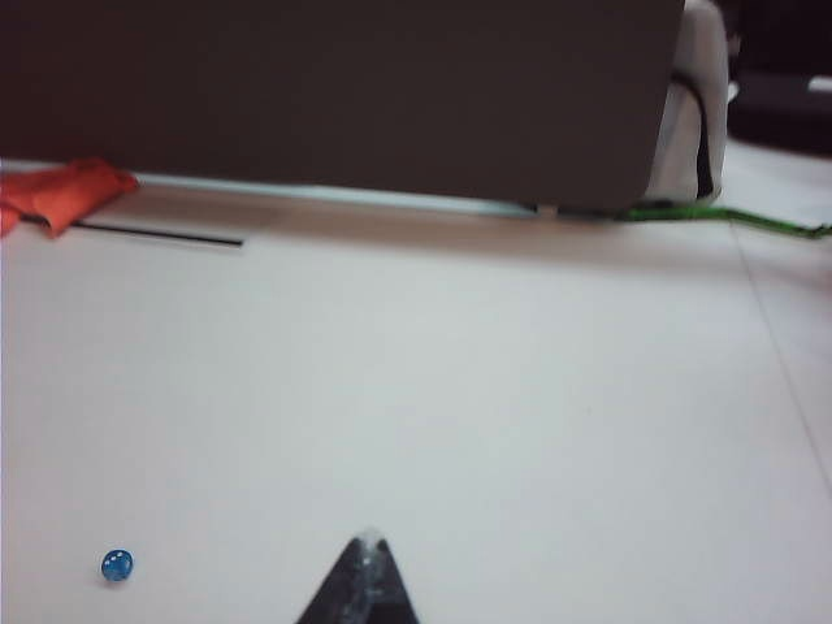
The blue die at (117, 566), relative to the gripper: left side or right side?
left

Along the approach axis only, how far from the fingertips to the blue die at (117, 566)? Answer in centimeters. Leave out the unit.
13.4

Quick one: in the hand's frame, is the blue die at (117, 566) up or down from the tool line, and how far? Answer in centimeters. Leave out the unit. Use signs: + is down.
20.2

